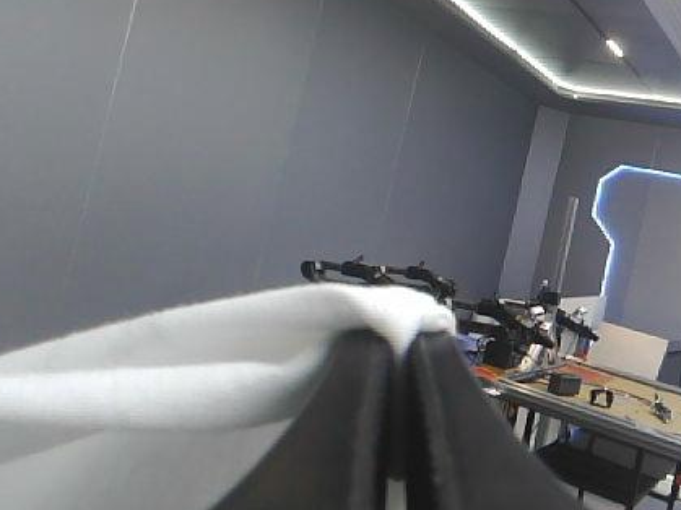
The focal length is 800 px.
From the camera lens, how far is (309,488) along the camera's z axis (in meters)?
0.079

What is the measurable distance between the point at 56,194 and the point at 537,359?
1.772 meters

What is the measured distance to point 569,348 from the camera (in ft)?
10.920

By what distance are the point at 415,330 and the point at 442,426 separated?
0.026 m

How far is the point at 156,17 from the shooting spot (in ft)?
9.527

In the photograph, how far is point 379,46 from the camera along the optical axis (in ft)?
12.999

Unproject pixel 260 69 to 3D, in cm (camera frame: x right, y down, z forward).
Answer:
(-33.8, -78.7, 336.1)

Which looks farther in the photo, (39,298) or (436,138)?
(436,138)

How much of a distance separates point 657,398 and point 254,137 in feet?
6.165

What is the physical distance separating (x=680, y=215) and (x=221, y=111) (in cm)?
322.2

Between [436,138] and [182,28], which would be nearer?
[182,28]

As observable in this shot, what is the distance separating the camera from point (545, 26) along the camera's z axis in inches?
160.64

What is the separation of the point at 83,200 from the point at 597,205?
3636mm

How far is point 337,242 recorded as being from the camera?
4019mm

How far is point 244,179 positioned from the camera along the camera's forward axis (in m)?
3.416

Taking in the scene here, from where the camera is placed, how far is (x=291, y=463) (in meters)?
0.084

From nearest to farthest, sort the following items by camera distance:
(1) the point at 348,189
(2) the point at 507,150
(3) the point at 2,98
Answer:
1. (3) the point at 2,98
2. (1) the point at 348,189
3. (2) the point at 507,150

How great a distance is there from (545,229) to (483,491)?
5.645 m

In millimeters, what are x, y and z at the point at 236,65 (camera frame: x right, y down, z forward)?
(-426, -774, 3252)

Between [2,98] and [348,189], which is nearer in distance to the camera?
[2,98]

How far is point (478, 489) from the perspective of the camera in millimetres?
78

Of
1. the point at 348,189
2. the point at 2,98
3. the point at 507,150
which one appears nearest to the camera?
the point at 2,98

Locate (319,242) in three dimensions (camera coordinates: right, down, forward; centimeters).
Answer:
(-10.2, -6.0, 390.1)
